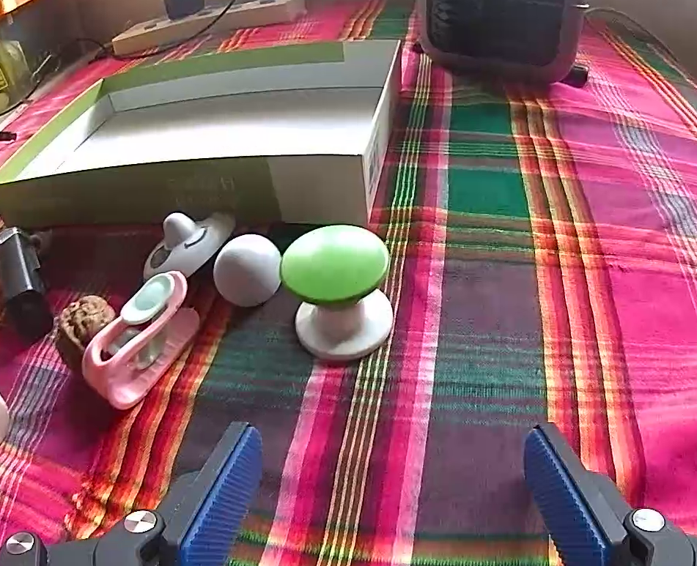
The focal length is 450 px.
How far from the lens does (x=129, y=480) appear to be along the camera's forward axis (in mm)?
124

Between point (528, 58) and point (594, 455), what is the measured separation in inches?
10.23

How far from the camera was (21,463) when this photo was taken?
0.13 meters

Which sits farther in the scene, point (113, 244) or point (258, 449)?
point (113, 244)

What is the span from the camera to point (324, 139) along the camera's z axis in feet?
0.80

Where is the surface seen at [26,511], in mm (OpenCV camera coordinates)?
(-118, 78, 116)

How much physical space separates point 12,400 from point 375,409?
6.11 inches

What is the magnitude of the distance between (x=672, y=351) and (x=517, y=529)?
9.0 centimetres

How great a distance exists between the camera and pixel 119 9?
1.815 feet

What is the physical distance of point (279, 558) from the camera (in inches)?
4.11

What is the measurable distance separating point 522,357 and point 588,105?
0.723 ft

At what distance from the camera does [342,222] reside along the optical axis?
0.628ft

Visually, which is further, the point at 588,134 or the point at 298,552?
the point at 588,134

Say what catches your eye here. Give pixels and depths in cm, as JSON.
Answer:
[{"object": "green-topped knob", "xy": [336, 292], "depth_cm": 12.8}, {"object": "open green tray box", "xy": [217, 138], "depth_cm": 26.4}]

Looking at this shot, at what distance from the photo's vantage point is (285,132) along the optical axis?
0.26 meters

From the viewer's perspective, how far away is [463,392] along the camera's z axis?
0.441 feet

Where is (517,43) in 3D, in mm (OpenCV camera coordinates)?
(110, -165, 259)

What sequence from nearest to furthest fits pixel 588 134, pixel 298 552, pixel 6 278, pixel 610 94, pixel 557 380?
1. pixel 298 552
2. pixel 557 380
3. pixel 6 278
4. pixel 588 134
5. pixel 610 94
